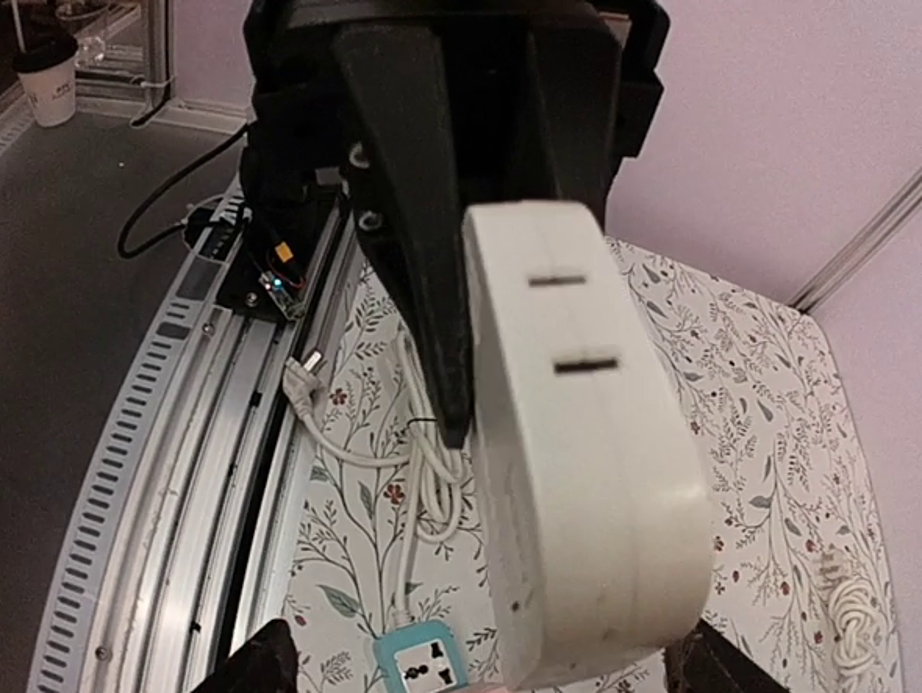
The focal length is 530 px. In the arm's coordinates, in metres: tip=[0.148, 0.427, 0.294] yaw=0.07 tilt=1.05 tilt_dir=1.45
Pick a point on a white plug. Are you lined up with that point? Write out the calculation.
White plug: pixel (585, 454)
Where the gripper would land if lowered vertically: (480, 647)
Gap right in the picture ~ -0.011 m (measured in the arm's xy plane; from this camera angle, the point appears right of the landing spot)
Gap up in the picture ~ 0.011 m
Picture right, in the arm's axes = (cos(yaw), sin(yaw)) = (cos(0.07), sin(0.07)) = (0.998, 0.070)
Picture up, in the arm's axes = (-sin(yaw), cos(yaw)) = (-0.070, 0.998)
Move = gap right * picture right + gap up * picture up = -0.011 * (0.998, 0.070) + 0.011 * (-0.070, 0.998) = (-0.012, 0.010) m
New position = tip + move = (0.148, 0.427) + (-0.012, 0.010) = (0.136, 0.437) m
Length of the move = sqrt((-0.012)**2 + 0.010**2) = 0.016 m
Lined up (within 0.02 m)? 0.016 < 0.02, so yes
